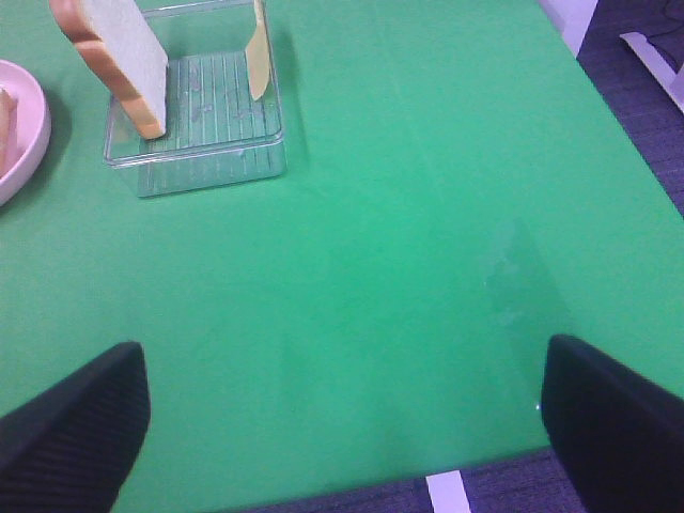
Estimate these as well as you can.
tool-frame planar TCP move to the bread slice at (110, 32) (cm): 16.3 left, 7.2 up
the bread slice at (110, 32) axial distance ahead of gripper (cm): 32.5
